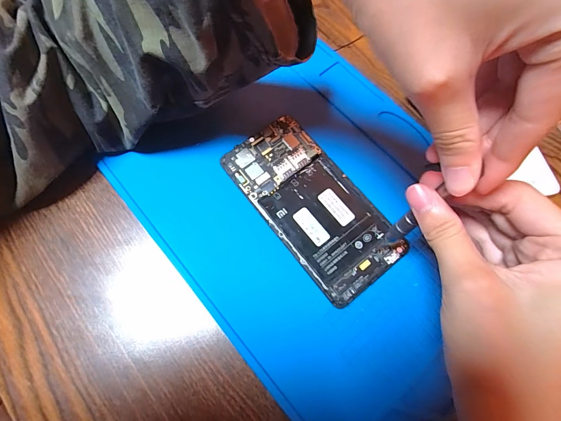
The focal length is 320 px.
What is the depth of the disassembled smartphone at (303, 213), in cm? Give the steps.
Edges: (252, 136), (375, 281)
Actual size across the view ~ 14.7 cm
Size in pixels = sqrt((375 - 252)**2 + (281 - 136)**2) = 190 px
Distance from the camera = focal length * actual size / size in pixels = 320 * 14.7 / 190 = 24.8 cm
